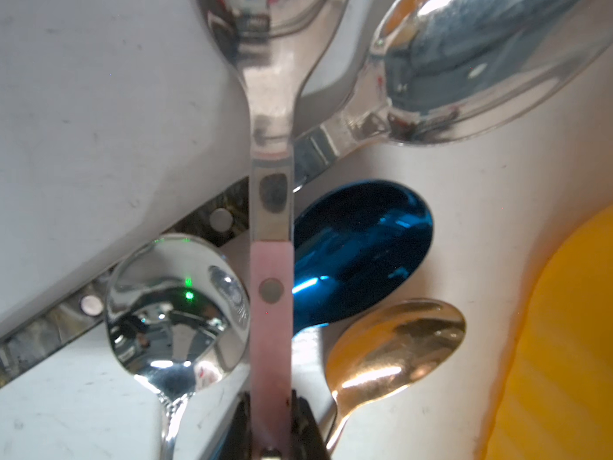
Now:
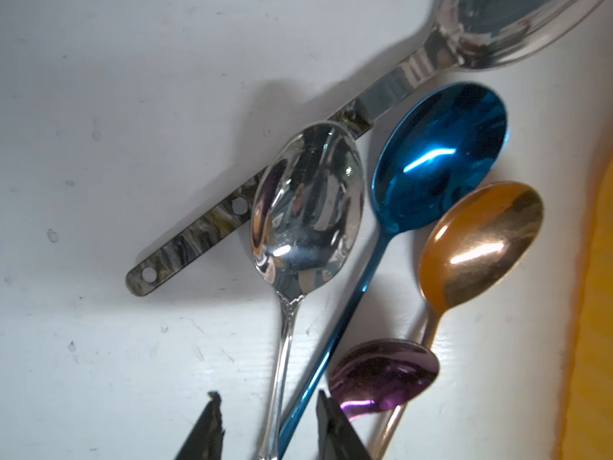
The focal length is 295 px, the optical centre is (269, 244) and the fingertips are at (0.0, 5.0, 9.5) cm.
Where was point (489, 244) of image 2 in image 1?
[390, 367]
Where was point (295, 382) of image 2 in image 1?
out of view
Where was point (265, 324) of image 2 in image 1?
[147, 418]
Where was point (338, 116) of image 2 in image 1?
[219, 201]
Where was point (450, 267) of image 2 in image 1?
[356, 379]
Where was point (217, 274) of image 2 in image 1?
[80, 369]
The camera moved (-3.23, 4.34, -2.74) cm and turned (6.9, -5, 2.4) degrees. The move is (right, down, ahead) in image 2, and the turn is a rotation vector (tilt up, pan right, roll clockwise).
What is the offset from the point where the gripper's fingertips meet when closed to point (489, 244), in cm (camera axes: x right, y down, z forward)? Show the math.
Match in image 1: (390, 367)
Lens distortion: small
Without the rotation = (390, 367) rotated by (-6.9, 5, -2.4) degrees = (436, 411)
Shift in y = 411 − 244 = 167 px
Pixels from centre = 411 − 244 = 167 px
Depth = (focal length × move down − pixels from centre × move ahead) ÷ shift = (295 × 4.34 − 167 × (-2.74)) ÷ 167 = (1280.3 − (-457.58)) ÷ 167 = 1737.88 ÷ 167 = 10.4 cm
Right of the camera = (x − centre x) × depth ÷ focal length = (489 − 269) × 10.4 ÷ 295 = 7.8 cm
Down from the camera = (y − centre y) × depth ÷ focal length = (244 − 244) × 10.4 ÷ 295 = 0.0 cm
From the fingertips = (right, down, depth) − fingertips = (7.8, 0.0, 10.4) − (0.0, 5.0, 9.5) = (7.8, -5.0, 0.9) cm
Is that point where the fingertips would close? no
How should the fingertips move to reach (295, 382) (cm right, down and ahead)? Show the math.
Match in image 1: out of view, so can't triangulate
Estimated depth ≈ 14.1 cm
Right of the camera ≈ 1.3 cm
Down from the camera ≈ 6.1 cm
From the fingertips = (right, down, depth) − fingertips = (1.3, 6.1, 14.1) − (0.0, 5.0, 9.5) = (1.3, 1.1, 4.6) cm
Is that point where the fingertips would close? no
